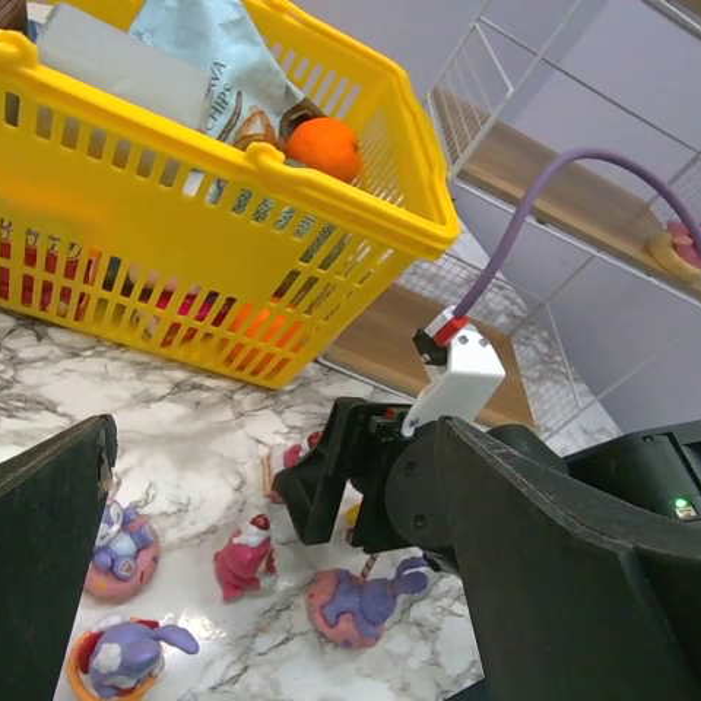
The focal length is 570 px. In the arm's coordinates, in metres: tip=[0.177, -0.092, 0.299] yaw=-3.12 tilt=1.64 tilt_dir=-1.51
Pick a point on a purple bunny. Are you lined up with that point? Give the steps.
Purple bunny: pixel (126, 657)
Going straight down, the gripper lands at: (107, 664)
Offset right in the picture: about 0.008 m
Offset up in the picture: about 0.003 m
Picture right, in the arm's axes = (cos(yaw), sin(yaw)) = (cos(-3.12), sin(-3.12)) = (-1.000, -0.022)
Picture up, in the arm's axes = (-sin(yaw), cos(yaw)) = (0.022, -1.000)
Move = offset right * picture right + offset up * picture up = 0.008 * (-1.000, -0.022) + 0.003 * (0.022, -1.000) = (-0.008, -0.003) m
New position = tip + move = (0.177, -0.092) + (-0.008, -0.003) = (0.169, -0.095) m
Length of the move = sqrt((-0.008)^2 + (-0.003)^2) = 0.009 m
Lined up (within 0.02 m)? 0.009 < 0.02, so yes
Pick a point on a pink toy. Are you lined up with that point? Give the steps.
Pink toy: pixel (246, 568)
Going straight down, the gripper lands at: (107, 664)
Offset right in the picture: about 0.082 m
Offset up in the picture: about 0.078 m
Picture right, in the arm's axes = (cos(yaw), sin(yaw)) = (cos(-3.12), sin(-3.12)) = (-1.000, -0.022)
Picture up, in the arm's axes = (-sin(yaw), cos(yaw)) = (0.022, -1.000)
Move = offset right * picture right + offset up * picture up = 0.082 * (-1.000, -0.022) + 0.078 * (0.022, -1.000) = (-0.080, -0.080) m
New position = tip + move = (0.177, -0.092) + (-0.080, -0.080) = (0.097, -0.172) m
Length of the move = sqrt((-0.080)^2 + (-0.080)^2) = 0.113 m
Lined up (within 0.02 m)? 0.113 >= 0.02, so no
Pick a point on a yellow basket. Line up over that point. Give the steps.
Yellow basket: pixel (158, 240)
Going straight down, the gripper lands at: (107, 664)
Offset right in the picture: about -0.039 m (measured in the arm's xy plane; from this camera angle, the point appears right of the landing spot)
Offset up in the picture: about 0.254 m
Picture right, in the arm's axes = (cos(yaw), sin(yaw)) = (cos(-3.12), sin(-3.12)) = (-1.000, -0.022)
Picture up, in the arm's axes = (-sin(yaw), cos(yaw)) = (0.022, -1.000)
Move = offset right * picture right + offset up * picture up = -0.039 * (-1.000, -0.022) + 0.254 * (0.022, -1.000) = (0.045, -0.253) m
New position = tip + move = (0.177, -0.092) + (0.045, -0.253) = (0.222, -0.345) m
Length of the move = sqrt(0.045^2 + (-0.253)^2) = 0.257 m
Lined up before moving (within 0.02 m)? 0.257 >= 0.02, so no
